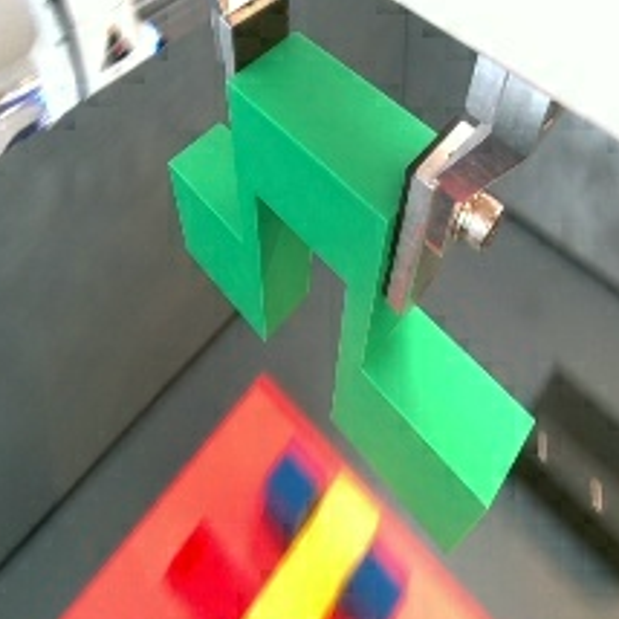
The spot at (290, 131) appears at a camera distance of 5.3 inches.
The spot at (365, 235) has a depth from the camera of 5.1 inches.
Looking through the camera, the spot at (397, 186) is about 4.9 inches away.
